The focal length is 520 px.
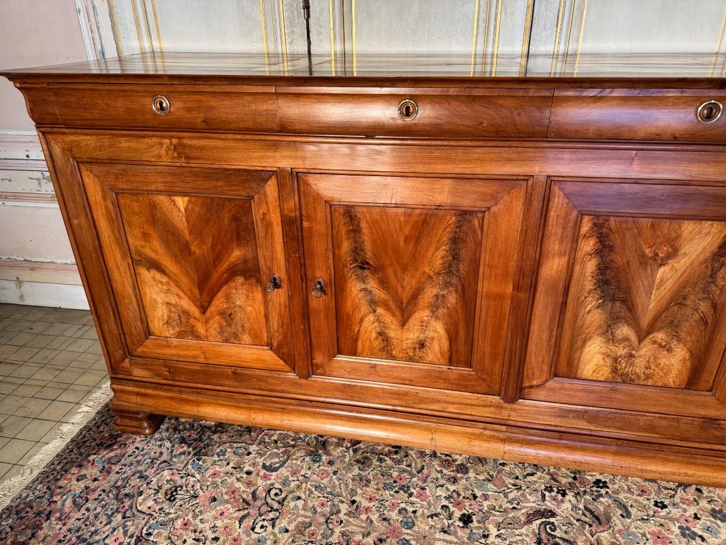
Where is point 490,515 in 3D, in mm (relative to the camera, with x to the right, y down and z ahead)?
(275, 523, 1117)

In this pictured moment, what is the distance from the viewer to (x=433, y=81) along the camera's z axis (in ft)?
2.82

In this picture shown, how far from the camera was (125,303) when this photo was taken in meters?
1.22

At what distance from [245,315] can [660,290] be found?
33.2 inches

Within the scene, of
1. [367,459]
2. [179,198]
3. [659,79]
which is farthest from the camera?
[367,459]

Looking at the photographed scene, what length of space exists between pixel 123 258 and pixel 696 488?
1.39 m

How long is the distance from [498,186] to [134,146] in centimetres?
71

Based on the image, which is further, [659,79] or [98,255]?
[98,255]

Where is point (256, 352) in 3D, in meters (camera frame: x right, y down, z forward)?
(-0.25, 0.18, 1.19)

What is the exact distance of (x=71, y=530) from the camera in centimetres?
110

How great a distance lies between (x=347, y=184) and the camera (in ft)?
3.20

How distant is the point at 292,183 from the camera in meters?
1.00

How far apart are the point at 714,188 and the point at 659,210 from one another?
0.09m

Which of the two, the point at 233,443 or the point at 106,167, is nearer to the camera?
the point at 106,167

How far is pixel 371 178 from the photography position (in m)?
0.96

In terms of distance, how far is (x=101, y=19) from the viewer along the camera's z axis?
150cm

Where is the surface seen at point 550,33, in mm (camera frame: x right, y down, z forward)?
(465, -594, 1285)

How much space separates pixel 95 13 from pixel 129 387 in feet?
3.52

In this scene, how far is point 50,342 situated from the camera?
5.82 feet

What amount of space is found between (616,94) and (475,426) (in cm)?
72

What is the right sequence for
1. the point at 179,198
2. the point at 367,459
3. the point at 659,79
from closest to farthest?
the point at 659,79, the point at 179,198, the point at 367,459

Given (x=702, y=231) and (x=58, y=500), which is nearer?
(x=702, y=231)

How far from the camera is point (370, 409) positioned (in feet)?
3.92
